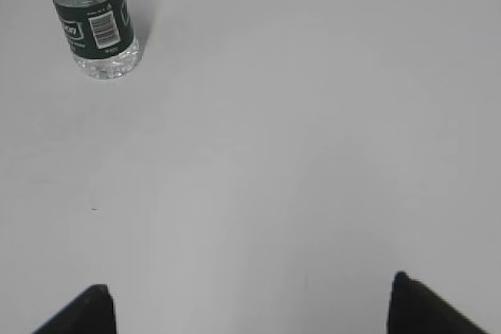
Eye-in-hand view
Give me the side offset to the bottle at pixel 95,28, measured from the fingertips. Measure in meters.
0.122 meters left
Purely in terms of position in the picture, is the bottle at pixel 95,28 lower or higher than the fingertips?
higher
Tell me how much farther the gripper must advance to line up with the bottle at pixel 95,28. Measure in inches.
14.1 inches
